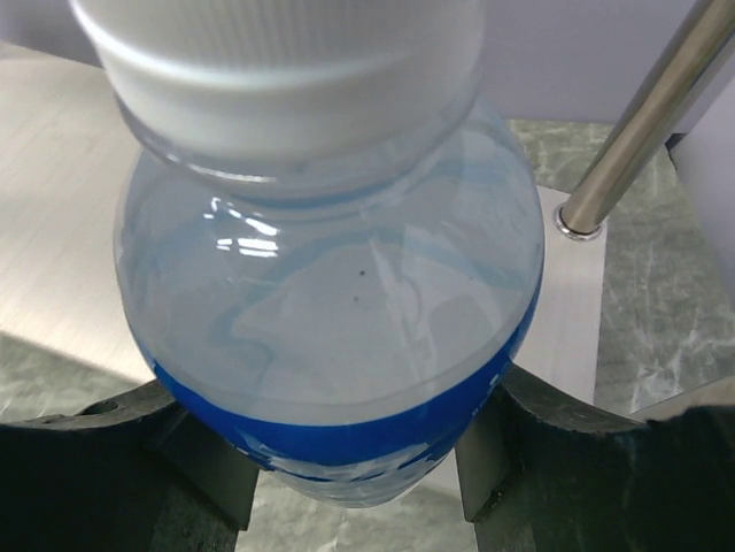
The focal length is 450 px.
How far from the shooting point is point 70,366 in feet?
0.958

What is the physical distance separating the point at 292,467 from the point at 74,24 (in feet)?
1.441

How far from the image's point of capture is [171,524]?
7.5 cm

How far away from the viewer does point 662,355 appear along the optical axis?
316 millimetres

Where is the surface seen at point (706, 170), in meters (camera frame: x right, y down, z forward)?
(0.308, -0.096, 0.416)

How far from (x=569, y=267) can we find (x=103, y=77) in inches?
13.99

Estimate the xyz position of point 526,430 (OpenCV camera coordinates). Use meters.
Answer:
(0.022, 0.023, 0.067)

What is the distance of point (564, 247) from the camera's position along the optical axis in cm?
27.9

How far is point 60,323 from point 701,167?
525mm

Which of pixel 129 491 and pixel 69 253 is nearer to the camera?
pixel 129 491

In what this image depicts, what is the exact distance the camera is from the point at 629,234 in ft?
1.208

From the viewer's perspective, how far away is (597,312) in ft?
0.843

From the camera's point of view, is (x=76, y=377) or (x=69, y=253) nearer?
(x=69, y=253)

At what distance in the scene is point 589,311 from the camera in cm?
25.7

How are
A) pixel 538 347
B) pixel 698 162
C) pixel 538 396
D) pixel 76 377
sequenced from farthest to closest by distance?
pixel 698 162, pixel 76 377, pixel 538 347, pixel 538 396

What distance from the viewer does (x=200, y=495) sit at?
0.083 m

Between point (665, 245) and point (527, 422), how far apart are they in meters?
0.366

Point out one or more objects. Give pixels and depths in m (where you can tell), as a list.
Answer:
- round metal leg [643,115]: 0.209 m
- small water bottle [333,286]
